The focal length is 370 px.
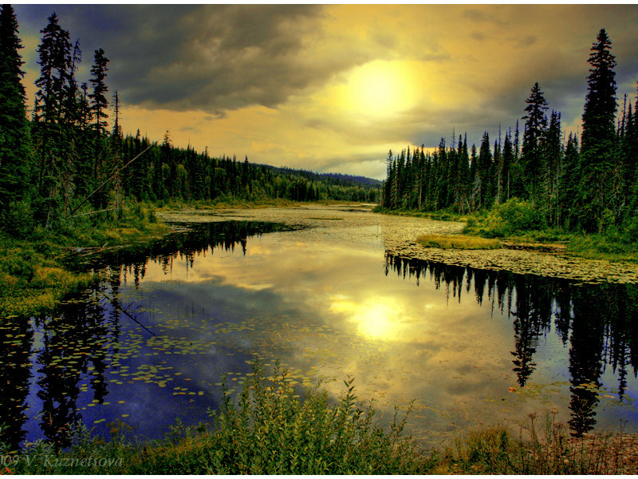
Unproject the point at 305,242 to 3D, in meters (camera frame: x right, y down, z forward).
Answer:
(-1.19, 0.26, 32.98)

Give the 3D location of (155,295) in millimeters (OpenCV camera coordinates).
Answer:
(-6575, 2272, 15167)

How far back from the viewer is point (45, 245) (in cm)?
1997

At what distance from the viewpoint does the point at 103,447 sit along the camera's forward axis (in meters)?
5.72

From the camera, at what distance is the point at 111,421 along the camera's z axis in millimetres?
6871

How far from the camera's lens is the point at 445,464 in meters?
5.58

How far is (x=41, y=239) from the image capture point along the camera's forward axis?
21363mm

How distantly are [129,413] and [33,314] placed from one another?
25.2 feet

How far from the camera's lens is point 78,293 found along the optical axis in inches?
584

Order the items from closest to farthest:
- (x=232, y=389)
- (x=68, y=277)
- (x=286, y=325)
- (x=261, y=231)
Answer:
(x=232, y=389)
(x=286, y=325)
(x=68, y=277)
(x=261, y=231)

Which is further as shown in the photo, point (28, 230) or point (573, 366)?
point (28, 230)

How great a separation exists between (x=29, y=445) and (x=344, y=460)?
5.39 metres

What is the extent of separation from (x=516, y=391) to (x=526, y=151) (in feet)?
143

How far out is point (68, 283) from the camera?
1535 centimetres

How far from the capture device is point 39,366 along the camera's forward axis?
890 centimetres

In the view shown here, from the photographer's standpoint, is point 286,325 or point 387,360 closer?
point 387,360

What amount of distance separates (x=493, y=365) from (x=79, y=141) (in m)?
42.7

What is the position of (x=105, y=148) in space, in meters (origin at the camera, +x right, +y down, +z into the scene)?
(-29.86, -12.69, 53.16)

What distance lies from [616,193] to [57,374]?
40.7m

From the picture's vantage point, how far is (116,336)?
10835mm

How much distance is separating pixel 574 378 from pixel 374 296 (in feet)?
27.0

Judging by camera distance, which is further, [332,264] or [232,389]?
[332,264]

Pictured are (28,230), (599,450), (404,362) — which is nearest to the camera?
(599,450)
